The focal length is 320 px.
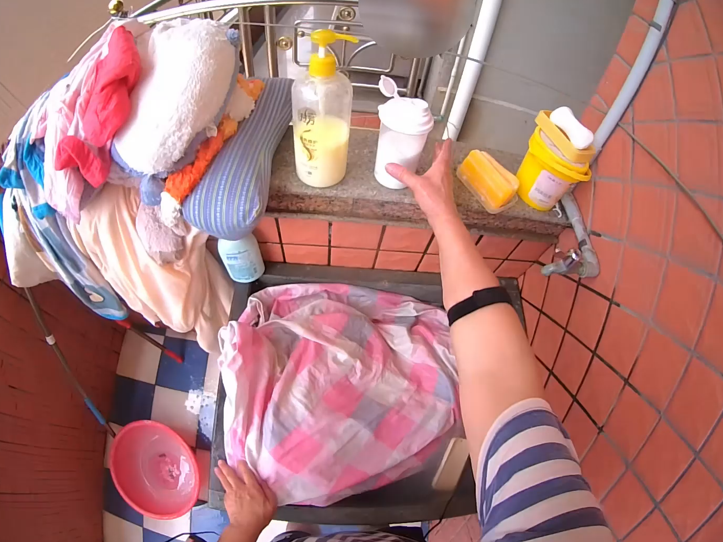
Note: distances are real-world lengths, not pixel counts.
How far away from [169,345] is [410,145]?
1.363 meters

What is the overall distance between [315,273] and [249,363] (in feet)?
0.919

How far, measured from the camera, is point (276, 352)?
60.9cm

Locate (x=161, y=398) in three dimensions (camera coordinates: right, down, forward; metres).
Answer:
(-0.891, 0.592, 1.166)

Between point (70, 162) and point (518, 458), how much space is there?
0.603 metres

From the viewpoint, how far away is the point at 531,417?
0.233 metres

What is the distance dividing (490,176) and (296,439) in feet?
1.916

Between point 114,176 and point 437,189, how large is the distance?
0.512m

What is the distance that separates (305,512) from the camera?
1.577ft

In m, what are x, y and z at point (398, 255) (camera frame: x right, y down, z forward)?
(0.083, -0.035, 0.717)

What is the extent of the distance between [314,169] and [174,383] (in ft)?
4.059

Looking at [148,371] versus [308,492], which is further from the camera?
[148,371]

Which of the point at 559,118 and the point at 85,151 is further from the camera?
the point at 559,118

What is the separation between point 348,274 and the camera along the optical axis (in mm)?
756

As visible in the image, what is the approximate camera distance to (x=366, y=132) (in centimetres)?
58.4

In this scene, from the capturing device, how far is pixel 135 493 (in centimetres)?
81.3

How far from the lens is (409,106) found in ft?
1.352

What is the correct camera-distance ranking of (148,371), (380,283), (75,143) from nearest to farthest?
(75,143) → (380,283) → (148,371)

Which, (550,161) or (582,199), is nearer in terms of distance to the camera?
(550,161)

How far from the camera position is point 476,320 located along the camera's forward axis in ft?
1.111

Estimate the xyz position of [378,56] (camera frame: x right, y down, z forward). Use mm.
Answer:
(105, -1017, 1283)

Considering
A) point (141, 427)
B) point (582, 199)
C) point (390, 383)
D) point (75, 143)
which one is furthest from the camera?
point (141, 427)

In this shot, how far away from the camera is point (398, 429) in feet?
2.048
